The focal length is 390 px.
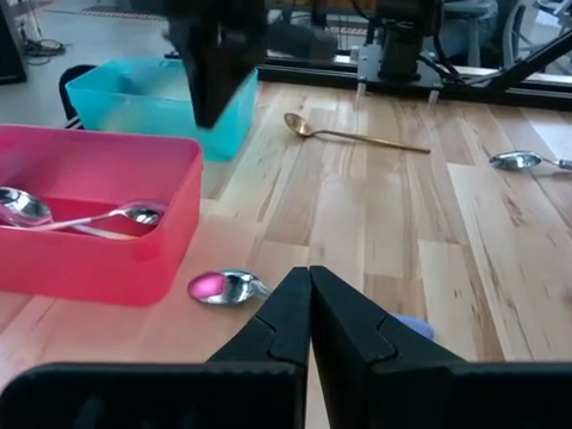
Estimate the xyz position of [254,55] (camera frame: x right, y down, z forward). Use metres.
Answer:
(-0.025, -0.124, 0.302)

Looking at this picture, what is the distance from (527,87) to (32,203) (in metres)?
0.67

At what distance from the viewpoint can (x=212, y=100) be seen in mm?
314

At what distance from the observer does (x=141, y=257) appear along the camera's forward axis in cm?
22.9

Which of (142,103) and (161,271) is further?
(142,103)

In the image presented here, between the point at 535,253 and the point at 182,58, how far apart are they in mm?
327

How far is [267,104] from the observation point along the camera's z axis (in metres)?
0.55

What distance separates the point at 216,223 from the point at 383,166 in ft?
0.65

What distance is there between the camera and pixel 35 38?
328.2 cm

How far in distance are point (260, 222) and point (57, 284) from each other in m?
0.16

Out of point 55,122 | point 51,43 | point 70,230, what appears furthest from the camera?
point 51,43

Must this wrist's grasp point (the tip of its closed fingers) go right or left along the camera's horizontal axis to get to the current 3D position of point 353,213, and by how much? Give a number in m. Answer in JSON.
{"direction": "right", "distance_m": 0.053}

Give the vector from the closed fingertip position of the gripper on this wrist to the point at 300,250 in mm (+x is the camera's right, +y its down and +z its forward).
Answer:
(4, 9, 201)

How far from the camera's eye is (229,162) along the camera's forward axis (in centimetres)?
41.6

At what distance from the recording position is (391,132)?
1.606 feet

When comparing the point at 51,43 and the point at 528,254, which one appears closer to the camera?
the point at 528,254

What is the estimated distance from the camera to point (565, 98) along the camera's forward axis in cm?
57.2

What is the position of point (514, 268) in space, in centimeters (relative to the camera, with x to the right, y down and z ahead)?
(18.0, 4.3, 30.7)

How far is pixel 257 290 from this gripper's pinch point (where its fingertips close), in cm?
16.2

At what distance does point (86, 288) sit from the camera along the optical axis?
0.25m

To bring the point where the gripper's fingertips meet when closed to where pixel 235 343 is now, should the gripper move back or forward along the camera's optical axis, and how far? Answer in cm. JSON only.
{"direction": "back", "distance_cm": 4.7}

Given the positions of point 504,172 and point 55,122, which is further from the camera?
point 55,122

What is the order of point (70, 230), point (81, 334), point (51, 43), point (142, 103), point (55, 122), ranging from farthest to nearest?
1. point (51, 43)
2. point (55, 122)
3. point (142, 103)
4. point (70, 230)
5. point (81, 334)

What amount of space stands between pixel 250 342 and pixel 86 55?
12.424ft

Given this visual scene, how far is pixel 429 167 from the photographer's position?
426 millimetres

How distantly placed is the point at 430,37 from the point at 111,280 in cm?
56.7

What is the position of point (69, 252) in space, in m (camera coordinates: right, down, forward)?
(-0.127, 0.022, 0.222)
